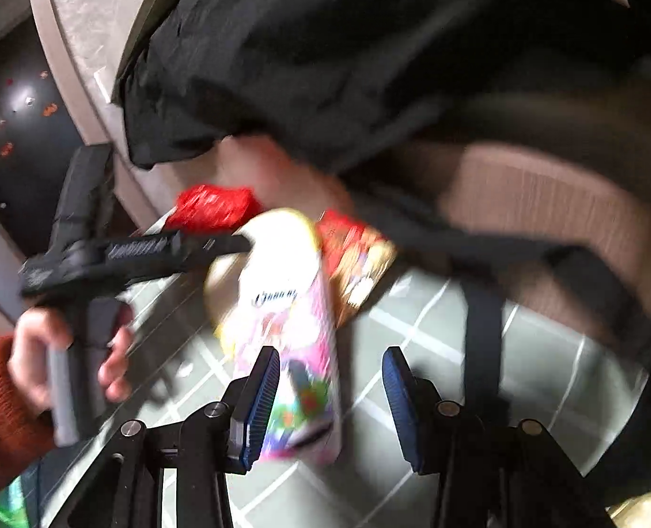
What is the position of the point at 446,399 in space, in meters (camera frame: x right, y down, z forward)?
(0.061, 0.068, 0.127)

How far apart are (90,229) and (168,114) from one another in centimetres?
22.6

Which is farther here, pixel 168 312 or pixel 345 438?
pixel 168 312

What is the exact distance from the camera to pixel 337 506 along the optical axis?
0.105 metres

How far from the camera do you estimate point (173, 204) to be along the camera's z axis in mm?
742

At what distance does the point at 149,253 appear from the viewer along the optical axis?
14.6cm

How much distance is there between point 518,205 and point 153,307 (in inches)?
12.65

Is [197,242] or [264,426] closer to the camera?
[264,426]

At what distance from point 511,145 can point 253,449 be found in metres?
0.151

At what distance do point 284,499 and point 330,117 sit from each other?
187mm

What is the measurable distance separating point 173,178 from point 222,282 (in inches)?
19.53

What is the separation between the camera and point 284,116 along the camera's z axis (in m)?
0.124

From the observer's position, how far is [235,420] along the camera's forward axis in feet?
0.235

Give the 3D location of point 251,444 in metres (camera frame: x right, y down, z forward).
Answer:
(-0.021, 0.051, 0.069)

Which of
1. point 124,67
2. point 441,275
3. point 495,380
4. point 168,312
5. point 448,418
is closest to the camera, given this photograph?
point 448,418

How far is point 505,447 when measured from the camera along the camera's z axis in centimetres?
5.8

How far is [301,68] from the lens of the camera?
106 millimetres

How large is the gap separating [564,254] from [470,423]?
92 mm

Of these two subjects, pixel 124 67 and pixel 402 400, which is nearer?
pixel 402 400

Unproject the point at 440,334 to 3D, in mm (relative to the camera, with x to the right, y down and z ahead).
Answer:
(66, 40, 154)

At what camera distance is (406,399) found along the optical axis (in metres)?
0.081

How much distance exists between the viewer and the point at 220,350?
0.200 metres

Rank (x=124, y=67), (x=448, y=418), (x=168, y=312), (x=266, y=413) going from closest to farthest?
(x=448, y=418)
(x=266, y=413)
(x=168, y=312)
(x=124, y=67)
